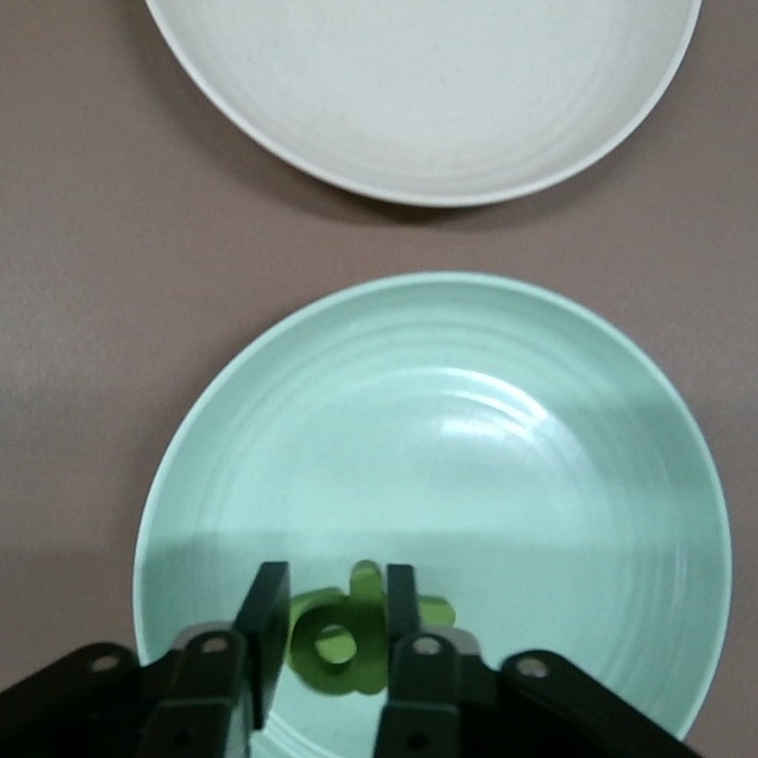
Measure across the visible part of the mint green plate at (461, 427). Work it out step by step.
Physical size ~ 18.6 cm
Opposite edges: (171, 446), (727, 525)
Apparent size = sqrt((727 - 171)**2 + (525 - 446)**2) = 562 px
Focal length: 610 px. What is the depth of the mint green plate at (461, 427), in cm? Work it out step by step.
Distance = focal length * physical size / apparent size = 610 * 18.6 / 562 = 20.2 cm
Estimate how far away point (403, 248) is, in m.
0.223
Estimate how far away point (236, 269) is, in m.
0.215
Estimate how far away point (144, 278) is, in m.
0.210
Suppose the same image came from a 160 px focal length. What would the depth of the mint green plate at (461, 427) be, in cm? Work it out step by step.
Distance = focal length * physical size / apparent size = 160 * 18.6 / 562 = 5.3 cm
